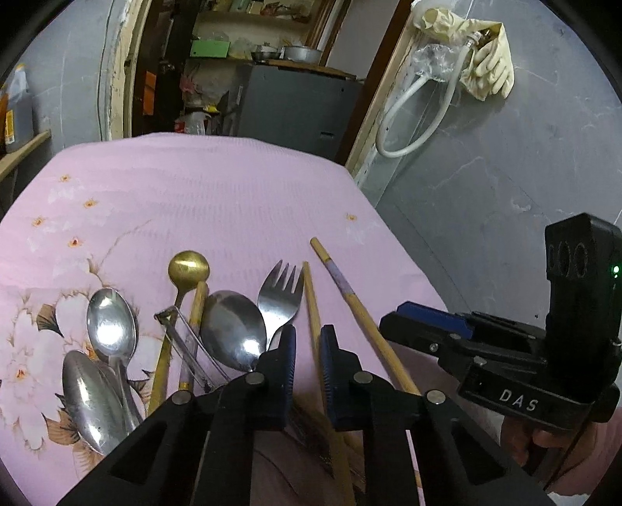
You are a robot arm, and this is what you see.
Does pixel (451, 180) or pixel (379, 350) sit farther from the camera? Format: JSON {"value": "pixel (451, 180)"}
What is the Euclidean distance between pixel (379, 350) and pixel (418, 334), in cm? Format: JSON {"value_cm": 3.6}
Pixel (269, 238) and pixel (418, 334): which of them is farther from the lens? Format: JSON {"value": "pixel (269, 238)"}
